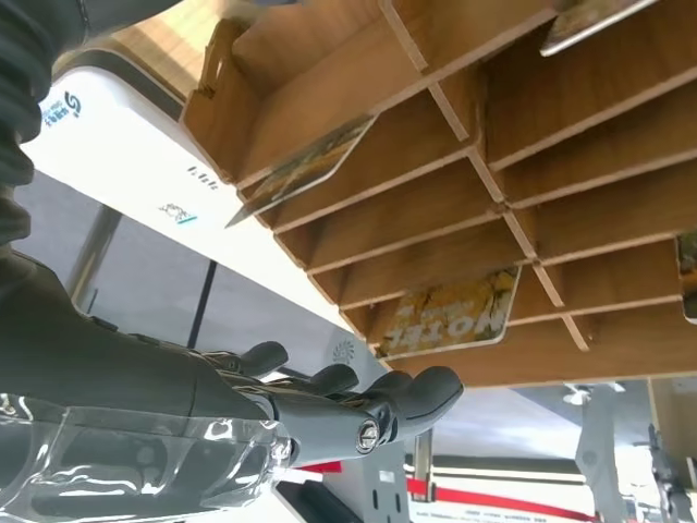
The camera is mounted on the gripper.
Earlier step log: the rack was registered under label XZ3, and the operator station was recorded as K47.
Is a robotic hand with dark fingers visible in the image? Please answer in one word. Yes
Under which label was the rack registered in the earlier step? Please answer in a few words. Label XZ3
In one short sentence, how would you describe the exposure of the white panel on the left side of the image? The white panel is very bright and appears overexposed.
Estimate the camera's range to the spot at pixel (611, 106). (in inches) 5.2
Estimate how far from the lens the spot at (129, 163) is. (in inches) 11.2
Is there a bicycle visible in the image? No, none is visible.
